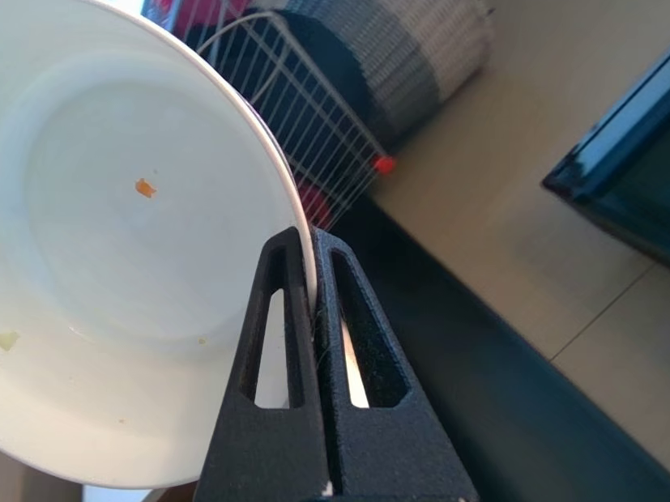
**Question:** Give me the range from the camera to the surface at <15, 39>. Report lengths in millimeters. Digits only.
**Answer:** 115

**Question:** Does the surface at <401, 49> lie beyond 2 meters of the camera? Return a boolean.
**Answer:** False

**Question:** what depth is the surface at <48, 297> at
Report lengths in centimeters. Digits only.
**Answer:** 17.1

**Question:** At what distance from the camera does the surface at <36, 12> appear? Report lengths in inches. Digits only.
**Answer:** 4.2

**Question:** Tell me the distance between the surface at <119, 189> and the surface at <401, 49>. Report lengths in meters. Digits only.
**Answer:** 0.854

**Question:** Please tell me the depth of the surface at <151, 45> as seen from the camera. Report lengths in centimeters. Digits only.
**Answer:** 11.5

